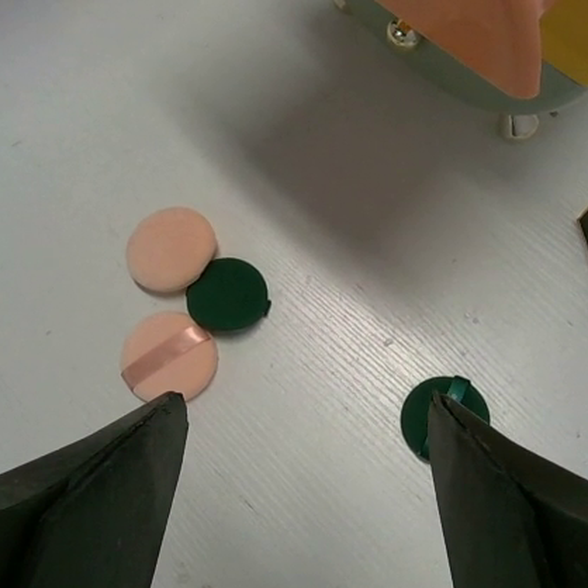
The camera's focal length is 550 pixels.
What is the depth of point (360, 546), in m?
0.317
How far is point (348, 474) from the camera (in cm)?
32.7
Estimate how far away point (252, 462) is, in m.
0.331
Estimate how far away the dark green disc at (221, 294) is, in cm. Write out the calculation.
Real size ≈ 5.1 cm
Opposite edges: (187, 294), (267, 294)
Apparent size = 267 − 187 = 80 px
Distance from the camera = focal length × real size / apparent size = 550 × 5.1 / 80 = 35.1 cm
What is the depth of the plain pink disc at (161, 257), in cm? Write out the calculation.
Real size ≈ 6.0 cm
Opposite edges: (137, 282), (203, 216)
Apparent size = √((203 − 137)² + (282 − 216)²) = 93 px
Distance from the camera = focal length × real size / apparent size = 550 × 6.0 / 93 = 35.5 cm
